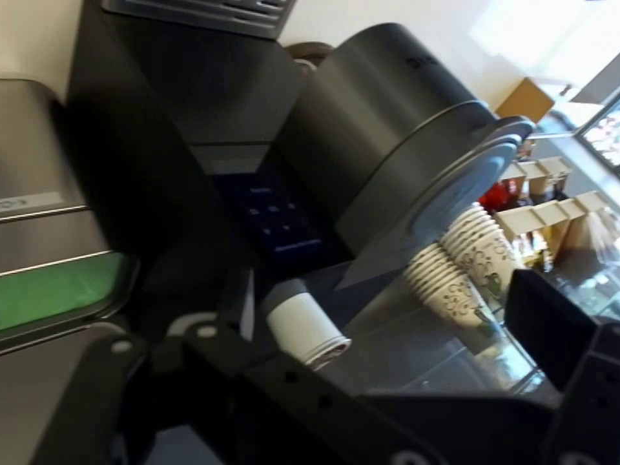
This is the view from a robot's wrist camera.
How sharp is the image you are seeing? Somewhat blurry and soft
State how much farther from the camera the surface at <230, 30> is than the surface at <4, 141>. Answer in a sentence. The camera's distance to the surface at <230, 30> is greater than its distance to the surface at <4, 141> by 3.8 in.
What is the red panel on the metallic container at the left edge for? The panel on the container at the left edge is green, not red, and its purpose isn't clear.
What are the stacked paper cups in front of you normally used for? They are normally used for holding drinks such as coffee or tea.
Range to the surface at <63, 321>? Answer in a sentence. Relative to the camera, the surface at <63, 321> sits at a depth of 16.9 in.
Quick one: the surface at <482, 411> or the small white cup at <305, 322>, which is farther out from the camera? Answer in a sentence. When the small white cup at <305, 322> and the surface at <482, 411> are compared by camera distance, the farther is the small white cup at <305, 322>.
